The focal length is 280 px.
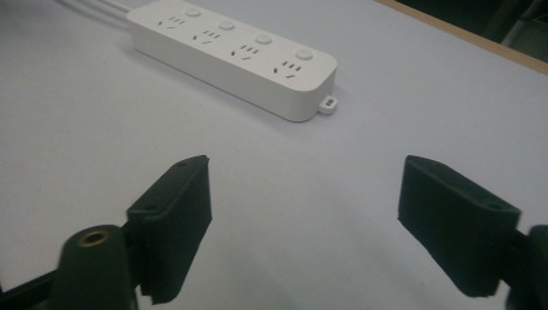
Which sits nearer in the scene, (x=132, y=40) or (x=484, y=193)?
(x=484, y=193)

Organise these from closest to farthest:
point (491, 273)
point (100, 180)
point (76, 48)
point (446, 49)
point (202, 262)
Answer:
point (491, 273)
point (202, 262)
point (100, 180)
point (76, 48)
point (446, 49)

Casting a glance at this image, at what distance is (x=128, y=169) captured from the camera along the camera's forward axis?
185 millimetres

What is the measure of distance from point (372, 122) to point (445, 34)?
0.242 m

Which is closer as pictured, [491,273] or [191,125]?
[491,273]

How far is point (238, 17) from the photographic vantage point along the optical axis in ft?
1.164

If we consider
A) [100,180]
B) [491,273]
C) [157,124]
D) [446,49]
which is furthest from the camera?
[446,49]

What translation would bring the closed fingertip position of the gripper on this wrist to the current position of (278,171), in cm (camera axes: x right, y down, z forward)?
(-0.5, 0.5, 8.4)

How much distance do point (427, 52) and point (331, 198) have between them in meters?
0.263

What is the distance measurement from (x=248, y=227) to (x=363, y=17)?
0.353m

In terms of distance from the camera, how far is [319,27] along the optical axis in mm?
355

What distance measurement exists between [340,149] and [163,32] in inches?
7.27

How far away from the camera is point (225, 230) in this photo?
0.163 meters

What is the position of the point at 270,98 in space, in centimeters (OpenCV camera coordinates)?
(-0.2, -4.5, 22.6)

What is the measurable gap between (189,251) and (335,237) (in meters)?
0.109

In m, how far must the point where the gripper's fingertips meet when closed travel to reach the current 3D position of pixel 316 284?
0.073

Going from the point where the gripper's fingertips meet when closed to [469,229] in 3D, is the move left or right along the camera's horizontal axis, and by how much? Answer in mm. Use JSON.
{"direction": "right", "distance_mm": 41}

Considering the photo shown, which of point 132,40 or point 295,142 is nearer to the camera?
point 295,142

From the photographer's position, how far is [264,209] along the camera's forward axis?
17.4 cm

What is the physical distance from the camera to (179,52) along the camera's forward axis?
0.249 meters

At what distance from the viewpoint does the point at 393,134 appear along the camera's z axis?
0.235 m

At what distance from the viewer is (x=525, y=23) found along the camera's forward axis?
1252 millimetres

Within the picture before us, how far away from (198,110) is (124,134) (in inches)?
2.29

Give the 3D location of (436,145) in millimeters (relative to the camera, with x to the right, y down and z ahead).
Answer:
(135, -8, 231)

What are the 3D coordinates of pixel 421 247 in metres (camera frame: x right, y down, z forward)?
(0.089, 0.056, 0.168)

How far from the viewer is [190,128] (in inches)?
8.49

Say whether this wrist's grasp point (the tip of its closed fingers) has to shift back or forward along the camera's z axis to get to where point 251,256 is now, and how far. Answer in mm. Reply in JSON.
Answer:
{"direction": "forward", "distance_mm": 42}
